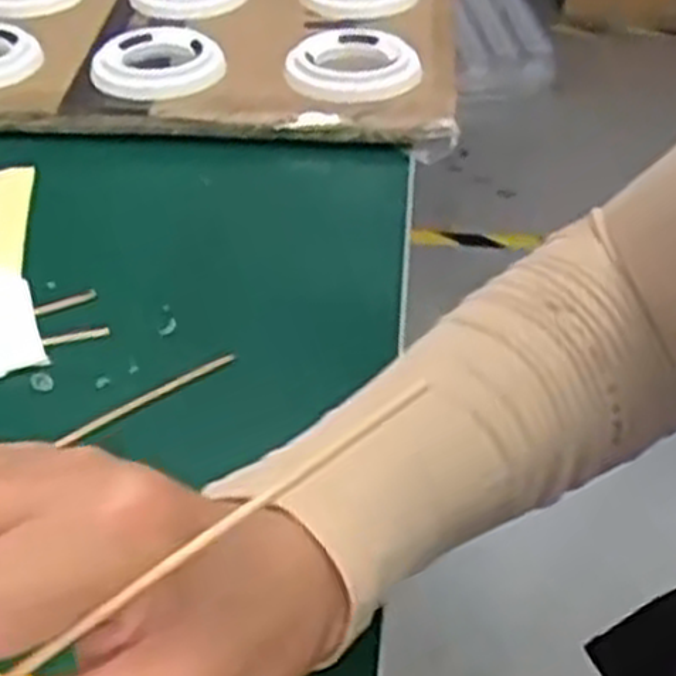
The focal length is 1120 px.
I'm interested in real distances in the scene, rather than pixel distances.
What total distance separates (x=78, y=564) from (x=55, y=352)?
245 millimetres

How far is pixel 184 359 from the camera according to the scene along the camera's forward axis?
0.444 m

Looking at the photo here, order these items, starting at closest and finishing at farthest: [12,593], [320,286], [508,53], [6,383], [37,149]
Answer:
[12,593]
[6,383]
[320,286]
[37,149]
[508,53]

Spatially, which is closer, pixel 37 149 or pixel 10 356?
pixel 10 356

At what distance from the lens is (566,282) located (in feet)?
1.214

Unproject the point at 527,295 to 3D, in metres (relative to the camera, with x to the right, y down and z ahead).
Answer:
(0.061, -0.014, 0.368)

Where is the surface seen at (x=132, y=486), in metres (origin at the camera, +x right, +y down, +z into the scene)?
(-0.040, 0.029, 0.216)

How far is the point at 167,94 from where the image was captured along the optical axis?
0.595 meters

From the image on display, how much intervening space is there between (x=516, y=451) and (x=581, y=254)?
0.284 feet

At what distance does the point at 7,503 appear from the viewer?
21.2 cm

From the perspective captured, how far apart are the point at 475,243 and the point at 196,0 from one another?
135.3 cm

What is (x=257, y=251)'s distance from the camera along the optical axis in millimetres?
498

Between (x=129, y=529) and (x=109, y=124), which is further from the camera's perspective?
(x=109, y=124)

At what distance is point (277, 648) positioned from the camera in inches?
9.53

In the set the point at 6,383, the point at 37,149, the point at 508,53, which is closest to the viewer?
the point at 6,383

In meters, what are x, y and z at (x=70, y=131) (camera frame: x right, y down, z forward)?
(-0.142, -0.110, 0.584)

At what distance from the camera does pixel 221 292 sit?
477 millimetres

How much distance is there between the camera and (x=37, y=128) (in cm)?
58.5

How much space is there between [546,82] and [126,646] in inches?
99.02

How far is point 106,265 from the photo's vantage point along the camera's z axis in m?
0.474

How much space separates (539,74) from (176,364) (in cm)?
228.9

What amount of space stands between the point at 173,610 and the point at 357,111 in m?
0.409

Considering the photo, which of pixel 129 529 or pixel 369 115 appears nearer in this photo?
pixel 129 529
